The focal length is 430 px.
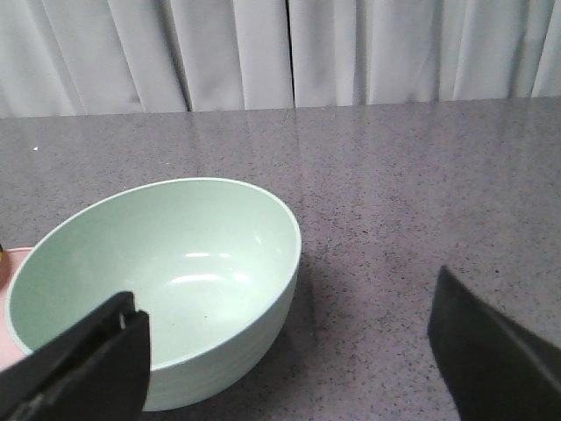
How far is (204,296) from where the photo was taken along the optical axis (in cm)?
38.2

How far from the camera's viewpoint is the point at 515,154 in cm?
56.1

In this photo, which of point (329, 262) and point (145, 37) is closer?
point (329, 262)

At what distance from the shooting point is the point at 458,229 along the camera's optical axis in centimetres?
44.6

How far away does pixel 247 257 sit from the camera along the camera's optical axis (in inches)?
15.20

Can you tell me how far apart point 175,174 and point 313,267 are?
0.275 metres

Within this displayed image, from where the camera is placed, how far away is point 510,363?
0.259 ft

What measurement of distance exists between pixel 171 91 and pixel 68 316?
534 millimetres

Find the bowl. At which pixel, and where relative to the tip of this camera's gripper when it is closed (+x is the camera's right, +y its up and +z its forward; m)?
(158, 281), offset (-0.111, -0.041, 0.273)

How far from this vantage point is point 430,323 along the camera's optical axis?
0.115 m

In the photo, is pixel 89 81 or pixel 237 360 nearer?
pixel 237 360

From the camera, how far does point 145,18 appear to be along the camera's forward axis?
0.708m

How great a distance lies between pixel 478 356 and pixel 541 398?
2.1 cm

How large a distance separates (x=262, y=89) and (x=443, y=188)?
377 mm

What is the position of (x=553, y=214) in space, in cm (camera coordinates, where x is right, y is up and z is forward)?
(28.6, -1.5, 45.2)

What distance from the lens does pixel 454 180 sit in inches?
20.65

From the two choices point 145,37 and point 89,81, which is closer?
point 145,37

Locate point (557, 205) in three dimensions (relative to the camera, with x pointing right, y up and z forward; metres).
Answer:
(0.297, -0.006, 0.462)
